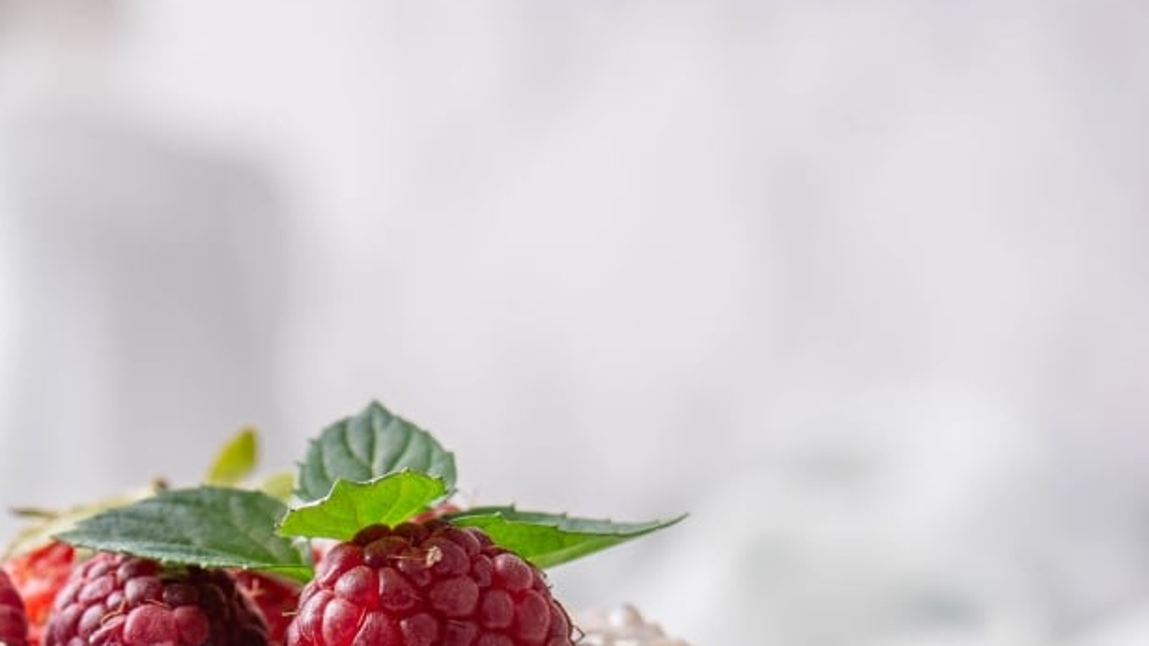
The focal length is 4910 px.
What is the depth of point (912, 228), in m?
0.784
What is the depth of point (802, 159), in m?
0.789
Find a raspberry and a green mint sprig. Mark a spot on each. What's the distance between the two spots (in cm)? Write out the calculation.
Raspberry: pixel (426, 613), depth ≈ 37.2 cm
Green mint sprig: pixel (331, 503), depth ≈ 37.3 cm
Gap across the image ≈ 1.1 cm
Depth gap = 37.3 − 37.2 = 0.1 cm
Total distance = √(gap across the image² + depth gap²) = √(1.1² + 0.1²) = 1.1 cm
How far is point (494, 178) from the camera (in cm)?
81.1
